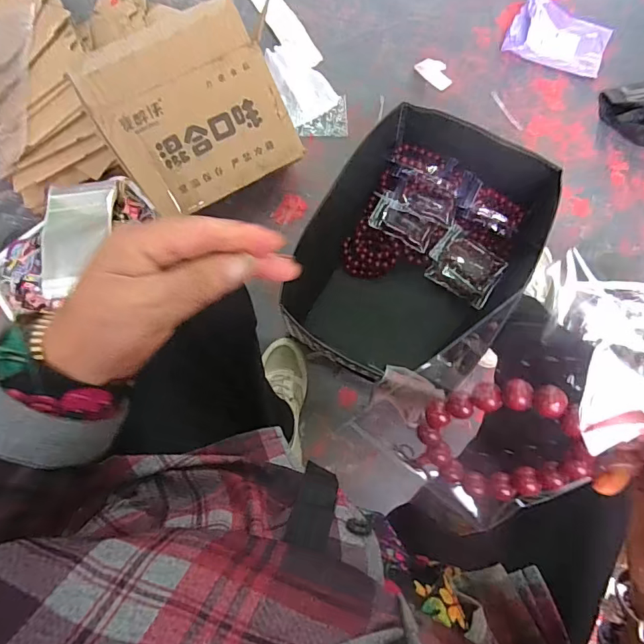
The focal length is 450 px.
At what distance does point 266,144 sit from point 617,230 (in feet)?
2.262

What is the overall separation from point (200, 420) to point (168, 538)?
18.4 centimetres

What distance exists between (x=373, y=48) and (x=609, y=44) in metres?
0.508

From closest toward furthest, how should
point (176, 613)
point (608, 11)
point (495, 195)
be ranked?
point (176, 613) < point (495, 195) < point (608, 11)

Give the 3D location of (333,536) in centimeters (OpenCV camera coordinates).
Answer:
(0.7, 14.1, 30.0)

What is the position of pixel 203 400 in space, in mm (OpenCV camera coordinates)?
(-110, 73, 424)

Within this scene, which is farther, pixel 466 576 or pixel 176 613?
pixel 466 576

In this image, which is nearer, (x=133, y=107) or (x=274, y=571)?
(x=274, y=571)

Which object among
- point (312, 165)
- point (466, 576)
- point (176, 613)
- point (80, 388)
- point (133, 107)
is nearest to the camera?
point (176, 613)

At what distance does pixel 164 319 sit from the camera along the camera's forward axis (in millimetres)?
223

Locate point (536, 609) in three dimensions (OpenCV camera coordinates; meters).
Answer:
(0.159, 0.213, 0.337)

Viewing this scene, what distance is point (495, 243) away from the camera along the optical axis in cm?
81.5

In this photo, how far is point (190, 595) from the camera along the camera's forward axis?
0.208 meters

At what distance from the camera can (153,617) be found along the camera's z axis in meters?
0.197

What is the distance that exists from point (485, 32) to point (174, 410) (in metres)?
1.066

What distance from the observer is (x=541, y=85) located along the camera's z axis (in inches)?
37.57

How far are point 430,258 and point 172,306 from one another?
65.4cm

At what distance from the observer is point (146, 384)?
0.379 metres

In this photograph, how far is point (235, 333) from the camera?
0.456 meters

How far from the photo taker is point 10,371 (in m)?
0.223

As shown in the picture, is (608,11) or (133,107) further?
(608,11)

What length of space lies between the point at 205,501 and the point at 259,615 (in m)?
0.152

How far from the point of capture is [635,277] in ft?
2.809
